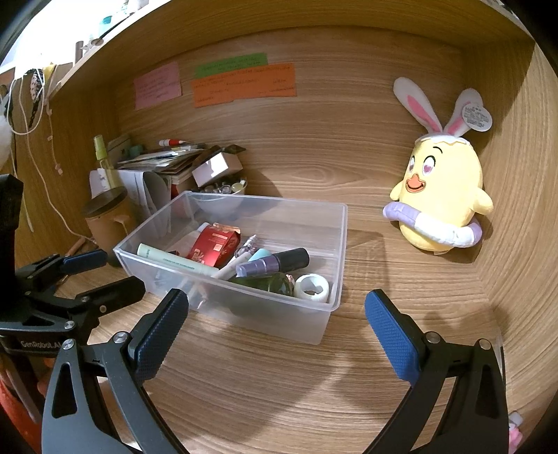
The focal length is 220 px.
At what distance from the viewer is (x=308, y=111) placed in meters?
0.332

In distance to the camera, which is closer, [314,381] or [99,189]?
[314,381]

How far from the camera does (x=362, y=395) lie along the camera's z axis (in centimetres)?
13.6

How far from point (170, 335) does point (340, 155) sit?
1.236 feet

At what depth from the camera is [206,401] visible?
14.2 centimetres

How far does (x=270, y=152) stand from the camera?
1.289 feet

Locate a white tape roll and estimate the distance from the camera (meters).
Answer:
(311,287), 0.227 meters

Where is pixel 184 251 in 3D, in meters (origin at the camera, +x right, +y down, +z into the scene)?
(-0.135, 0.030, 0.300)

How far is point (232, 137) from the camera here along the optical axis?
0.392 m

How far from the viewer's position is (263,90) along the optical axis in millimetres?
327

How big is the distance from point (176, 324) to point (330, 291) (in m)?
0.186

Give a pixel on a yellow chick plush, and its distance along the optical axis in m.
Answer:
(442, 195), 0.207 m

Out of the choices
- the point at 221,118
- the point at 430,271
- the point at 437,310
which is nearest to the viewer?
the point at 437,310

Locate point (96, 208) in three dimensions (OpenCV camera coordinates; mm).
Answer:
(-269, -35, 239)

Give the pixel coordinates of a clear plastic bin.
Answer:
(335, 244)

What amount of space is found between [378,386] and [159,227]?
330 millimetres

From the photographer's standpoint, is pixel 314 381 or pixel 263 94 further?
pixel 263 94

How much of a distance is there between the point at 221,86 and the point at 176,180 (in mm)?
200

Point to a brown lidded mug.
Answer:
(107, 217)

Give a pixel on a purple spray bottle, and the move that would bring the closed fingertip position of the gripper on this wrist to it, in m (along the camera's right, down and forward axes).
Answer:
(272, 263), offset (-0.004, -0.001, 0.112)

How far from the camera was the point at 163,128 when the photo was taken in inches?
16.02

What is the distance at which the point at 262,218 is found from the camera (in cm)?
31.3

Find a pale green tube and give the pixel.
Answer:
(174, 262)
